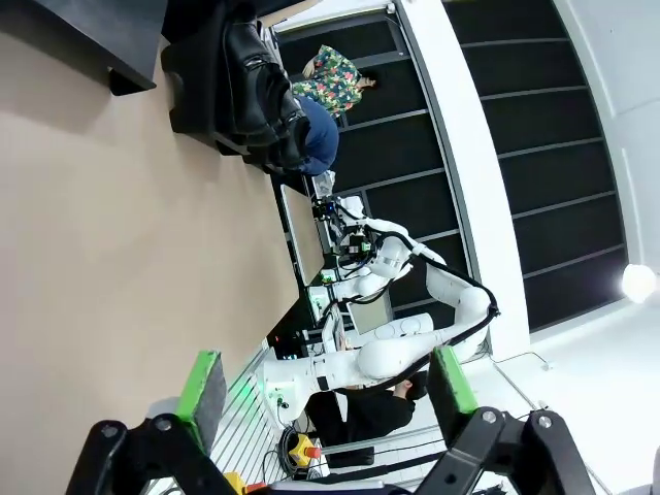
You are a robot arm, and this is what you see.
please estimate depth for the surface at (27, 349)
Use cm. Tell me briefly.
Answer: 19.6 centimeters from the camera.
what is distance of the surface at (267, 205) to the camera
Use cm. Tell me briefly.
Answer: Close to 109.7 centimeters.
Compute the depth of the surface at (200, 283) in camera coordinates. Use cm. Tell me briefly.
Answer: About 52.7 centimeters from the camera.
